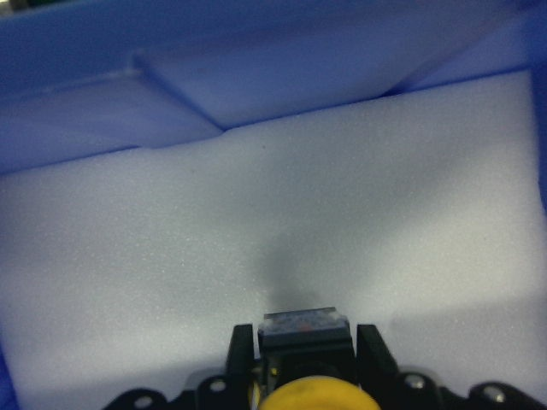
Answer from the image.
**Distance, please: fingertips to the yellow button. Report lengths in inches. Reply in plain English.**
1.7 inches from the fingertips.

